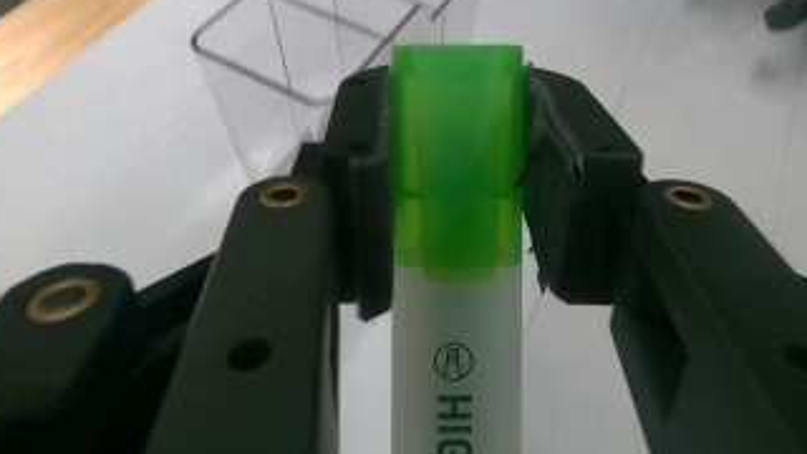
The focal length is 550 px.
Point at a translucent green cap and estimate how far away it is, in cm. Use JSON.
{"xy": [457, 84], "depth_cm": 10.0}
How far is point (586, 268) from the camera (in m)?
0.09
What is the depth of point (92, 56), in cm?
32.9
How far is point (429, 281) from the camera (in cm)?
10.1
